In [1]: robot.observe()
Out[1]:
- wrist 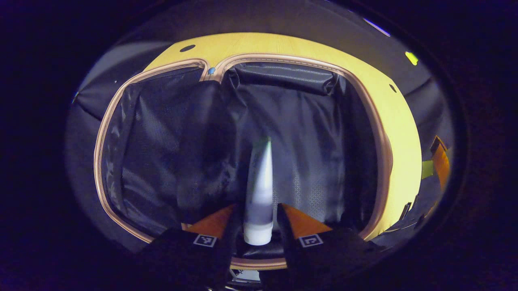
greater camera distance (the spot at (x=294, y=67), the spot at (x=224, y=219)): spot at (x=294, y=67)
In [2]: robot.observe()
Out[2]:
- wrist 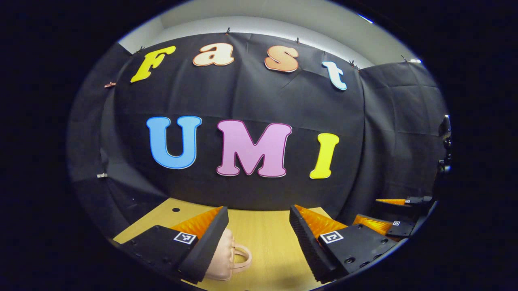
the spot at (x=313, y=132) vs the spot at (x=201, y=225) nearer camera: spot at (x=201, y=225)
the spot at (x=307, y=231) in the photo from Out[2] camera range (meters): 0.07
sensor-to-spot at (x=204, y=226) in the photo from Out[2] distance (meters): 0.08
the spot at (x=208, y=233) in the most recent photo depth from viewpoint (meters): 0.07
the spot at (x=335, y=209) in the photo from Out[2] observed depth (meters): 0.62
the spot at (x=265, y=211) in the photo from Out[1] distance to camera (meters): 0.11
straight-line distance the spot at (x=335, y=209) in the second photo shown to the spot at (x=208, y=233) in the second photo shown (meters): 0.85
